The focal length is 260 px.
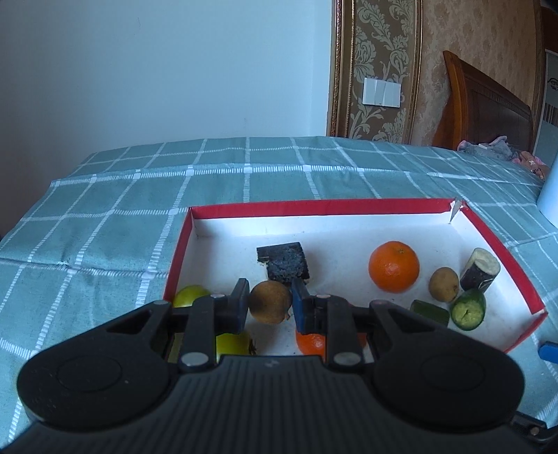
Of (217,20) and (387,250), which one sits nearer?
(387,250)

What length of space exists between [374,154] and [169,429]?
52.2 centimetres

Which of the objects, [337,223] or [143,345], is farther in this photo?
[337,223]

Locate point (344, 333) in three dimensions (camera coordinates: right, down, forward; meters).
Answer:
(0.023, 0.035, 0.074)

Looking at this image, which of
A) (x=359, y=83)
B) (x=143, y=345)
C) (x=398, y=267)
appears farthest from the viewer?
(x=359, y=83)

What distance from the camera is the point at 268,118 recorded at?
75.7 centimetres

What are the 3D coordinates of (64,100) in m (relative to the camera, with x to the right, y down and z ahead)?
(-0.583, -0.340, 0.500)

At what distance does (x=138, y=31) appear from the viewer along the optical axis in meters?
0.484

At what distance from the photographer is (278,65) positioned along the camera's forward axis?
670mm

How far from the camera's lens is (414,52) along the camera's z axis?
68.6 centimetres

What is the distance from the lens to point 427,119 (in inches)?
36.75

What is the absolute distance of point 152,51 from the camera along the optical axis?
53.2 cm

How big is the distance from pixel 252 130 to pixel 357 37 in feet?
1.466

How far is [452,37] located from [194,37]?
3.660ft

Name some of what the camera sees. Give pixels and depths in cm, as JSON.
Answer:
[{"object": "red tray", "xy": [324, 207], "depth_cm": 25.4}, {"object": "small round brown fruit", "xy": [269, 302], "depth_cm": 13.6}]

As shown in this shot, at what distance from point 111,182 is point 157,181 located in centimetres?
8.9

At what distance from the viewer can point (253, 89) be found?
692mm

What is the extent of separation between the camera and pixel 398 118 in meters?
0.815
